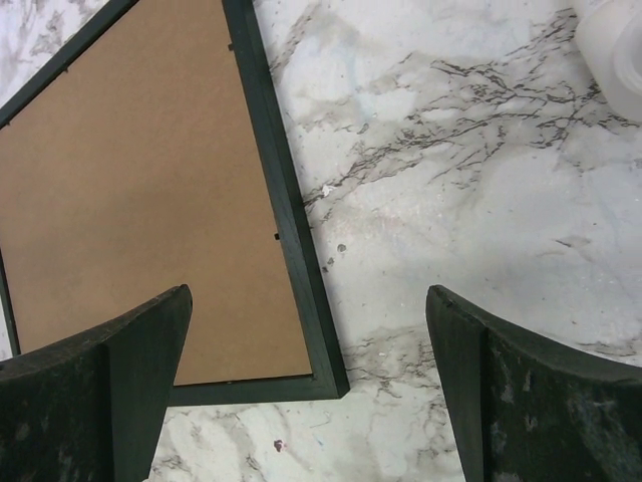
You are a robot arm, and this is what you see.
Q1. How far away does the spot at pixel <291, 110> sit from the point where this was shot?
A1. Roughly 10.1 inches

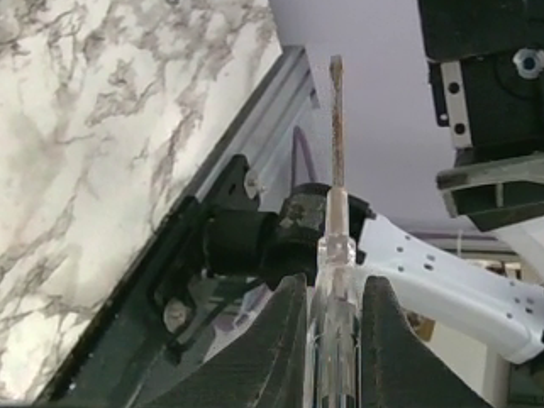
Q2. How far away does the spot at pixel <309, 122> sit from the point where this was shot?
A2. Roughly 34.0 inches

